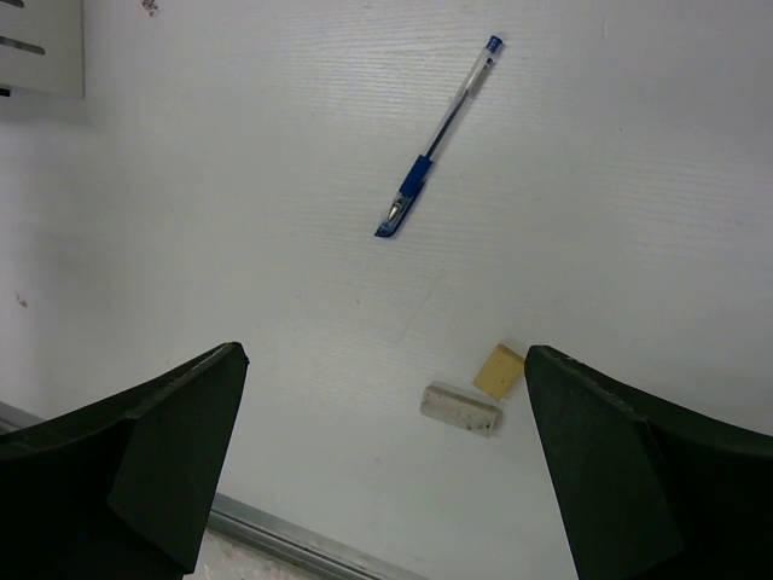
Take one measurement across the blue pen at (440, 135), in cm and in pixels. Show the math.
Actual span ≈ 14.6 cm
Endpoints: (382, 237), (497, 37)
Span in pixels = √((497 - 382)² + (237 - 37)²) = 231 px
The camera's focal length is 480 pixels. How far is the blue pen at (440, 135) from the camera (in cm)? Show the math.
Distance = focal length · actual span / span in pixels = 480 · 14.6 / 231 = 30.3 cm
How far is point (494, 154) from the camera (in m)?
0.31
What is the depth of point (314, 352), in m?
0.39
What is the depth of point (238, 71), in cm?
36.8
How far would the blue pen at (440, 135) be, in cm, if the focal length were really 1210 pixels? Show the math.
Distance = focal length · actual span / span in pixels = 1210 · 14.6 / 231 = 76.5 cm
